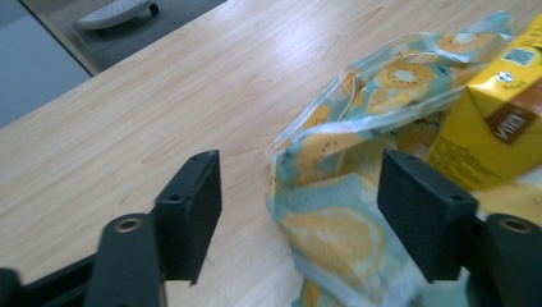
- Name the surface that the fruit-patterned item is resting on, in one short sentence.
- The fruit-patterned item is resting on a light wooden surface.
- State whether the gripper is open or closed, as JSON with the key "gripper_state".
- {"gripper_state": "open"}
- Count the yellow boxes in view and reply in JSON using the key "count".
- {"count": 1}
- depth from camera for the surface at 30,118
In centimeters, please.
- The z-distance from the camera to the surface at 30,118 is 34.1 centimetres.
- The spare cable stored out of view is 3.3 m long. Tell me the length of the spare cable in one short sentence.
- The spare cable is 3.3 m long.
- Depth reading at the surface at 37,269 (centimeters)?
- The surface at 37,269 has a depth from the camera of 22.9 centimetres.
